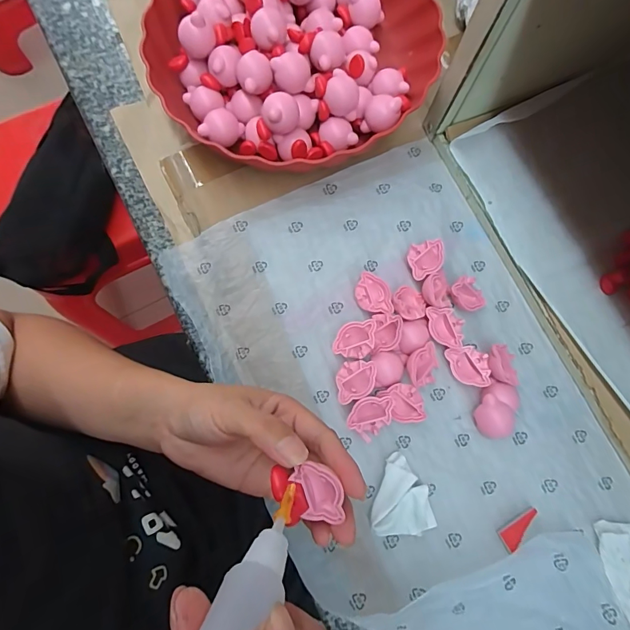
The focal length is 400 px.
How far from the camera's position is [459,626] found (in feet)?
0.860

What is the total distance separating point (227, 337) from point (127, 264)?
1.400 ft

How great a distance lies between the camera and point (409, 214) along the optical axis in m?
0.345

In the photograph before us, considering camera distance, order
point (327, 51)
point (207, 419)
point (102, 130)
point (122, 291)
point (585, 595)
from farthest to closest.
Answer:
1. point (122, 291)
2. point (102, 130)
3. point (327, 51)
4. point (585, 595)
5. point (207, 419)

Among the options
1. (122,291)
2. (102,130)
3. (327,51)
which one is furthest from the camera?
(122,291)

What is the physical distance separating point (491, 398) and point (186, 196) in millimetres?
299

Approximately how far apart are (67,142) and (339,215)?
463 mm

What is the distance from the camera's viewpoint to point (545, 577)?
0.877 ft

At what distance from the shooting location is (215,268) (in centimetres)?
32.8

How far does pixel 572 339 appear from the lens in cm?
31.7

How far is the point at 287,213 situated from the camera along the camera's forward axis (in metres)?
0.341

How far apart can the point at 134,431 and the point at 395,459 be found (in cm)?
18.4

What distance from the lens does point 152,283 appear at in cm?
109.8

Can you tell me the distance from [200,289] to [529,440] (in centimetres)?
28.6

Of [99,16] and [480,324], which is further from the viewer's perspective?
[99,16]

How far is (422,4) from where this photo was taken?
354mm

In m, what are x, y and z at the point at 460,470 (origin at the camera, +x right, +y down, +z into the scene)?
(0.110, 0.118, 0.306)

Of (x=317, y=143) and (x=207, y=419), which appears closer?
(x=207, y=419)

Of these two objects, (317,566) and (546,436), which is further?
(546,436)

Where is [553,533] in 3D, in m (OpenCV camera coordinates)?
(0.166, 0.152, 0.281)

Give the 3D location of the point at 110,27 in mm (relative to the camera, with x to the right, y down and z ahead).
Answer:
(-198, -278, 390)

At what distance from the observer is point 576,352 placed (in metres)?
0.317

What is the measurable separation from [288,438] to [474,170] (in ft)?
0.900
